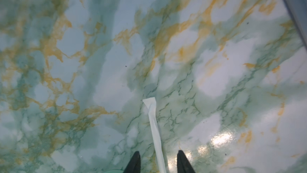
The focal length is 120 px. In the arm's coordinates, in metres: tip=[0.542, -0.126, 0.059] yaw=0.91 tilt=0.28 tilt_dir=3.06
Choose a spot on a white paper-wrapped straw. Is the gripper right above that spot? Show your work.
White paper-wrapped straw: pixel (155, 129)
Where the gripper would land: (161, 129)
Error right in the image ≈ -0.006 m
Error up in the image ≈ -0.001 m
Image right, in the arm's axes = (cos(yaw), sin(yaw)) = (cos(0.91), sin(0.91)) = (0.614, 0.790)
Image up, in the arm's axes = (-sin(yaw), cos(yaw)) = (-0.790, 0.614)
Move = error right · image right + error up · image up = -0.006 · (0.614, 0.790) + (-0.001) · (-0.790, 0.614) = (-0.003, -0.005) m
New position = tip + move = (0.542, -0.126) + (-0.003, -0.005) = (0.539, -0.131) m
Distance to move = √((-0.003)² + (-0.005)²) = 0.006 m
Lined up (within 0.02 m)? 0.006 < 0.02, so yes
